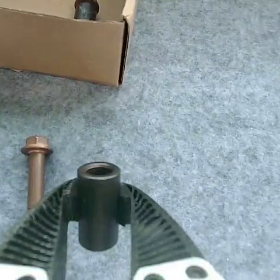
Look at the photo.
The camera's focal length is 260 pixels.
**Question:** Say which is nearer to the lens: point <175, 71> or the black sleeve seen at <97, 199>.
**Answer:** That's the black sleeve seen at <97, 199>.

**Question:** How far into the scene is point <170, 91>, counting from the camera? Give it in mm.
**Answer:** Roughly 211mm from the viewpoint.

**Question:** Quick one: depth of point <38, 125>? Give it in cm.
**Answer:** 18.5cm from the camera.

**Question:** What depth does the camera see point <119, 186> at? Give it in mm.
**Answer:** The depth is 115mm.

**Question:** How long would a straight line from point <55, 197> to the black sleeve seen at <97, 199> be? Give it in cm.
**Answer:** Roughly 1.7cm.

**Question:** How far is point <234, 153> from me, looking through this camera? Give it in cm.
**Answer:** About 19.7cm.

